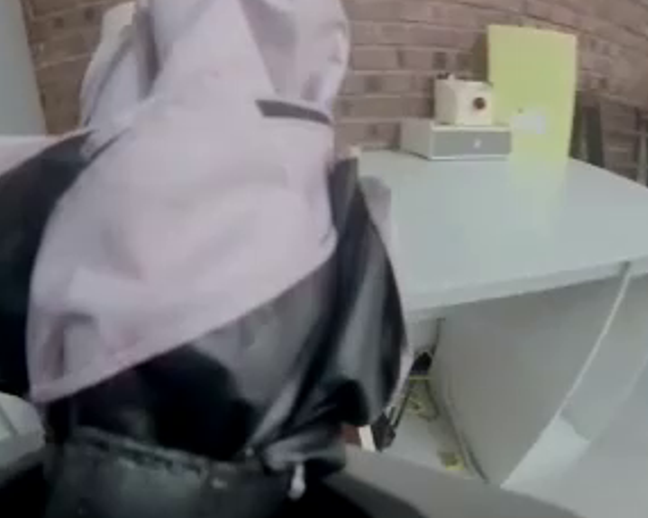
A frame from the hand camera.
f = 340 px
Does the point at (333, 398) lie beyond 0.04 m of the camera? yes
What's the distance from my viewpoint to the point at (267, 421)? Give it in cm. 6.6 cm
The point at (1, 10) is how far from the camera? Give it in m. 0.346 m
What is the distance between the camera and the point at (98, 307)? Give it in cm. 5.4 cm
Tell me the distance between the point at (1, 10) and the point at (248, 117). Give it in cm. 73.2 cm
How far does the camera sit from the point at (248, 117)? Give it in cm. 7.3 cm
